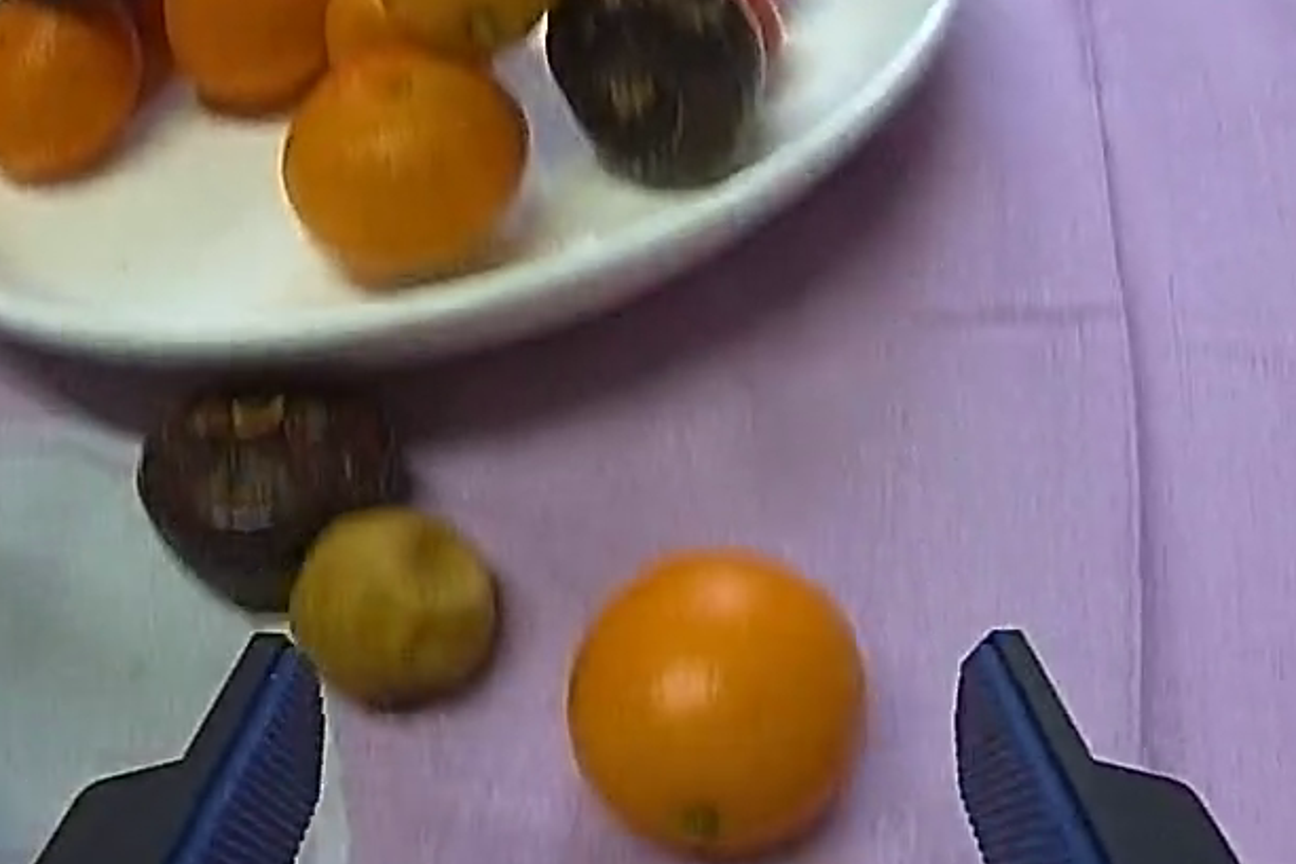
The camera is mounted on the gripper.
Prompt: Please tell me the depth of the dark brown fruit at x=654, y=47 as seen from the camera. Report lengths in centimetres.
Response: 22.2cm

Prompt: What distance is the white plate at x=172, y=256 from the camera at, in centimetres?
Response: 24.5cm

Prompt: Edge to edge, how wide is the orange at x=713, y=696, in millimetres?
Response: 36mm

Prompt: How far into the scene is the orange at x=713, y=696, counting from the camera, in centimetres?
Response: 14.8cm

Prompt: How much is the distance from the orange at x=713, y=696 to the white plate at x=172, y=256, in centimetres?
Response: 15.1cm

